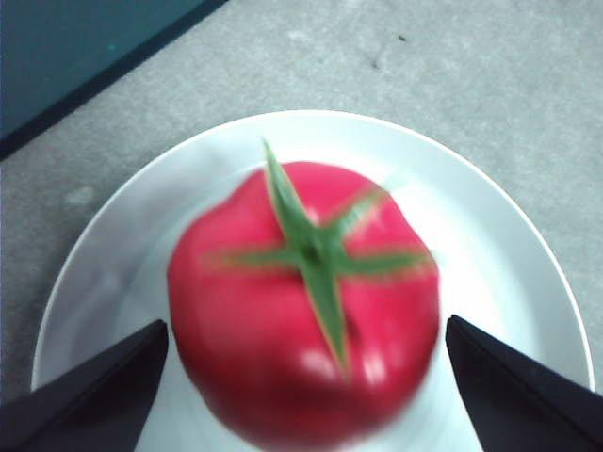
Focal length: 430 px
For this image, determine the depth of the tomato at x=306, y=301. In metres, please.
0.100 m.
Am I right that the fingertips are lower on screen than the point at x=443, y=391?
No.
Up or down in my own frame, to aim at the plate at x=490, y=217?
Up.
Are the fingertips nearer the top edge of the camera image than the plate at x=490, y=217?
No.
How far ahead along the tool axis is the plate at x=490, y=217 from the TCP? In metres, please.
0.063 m.
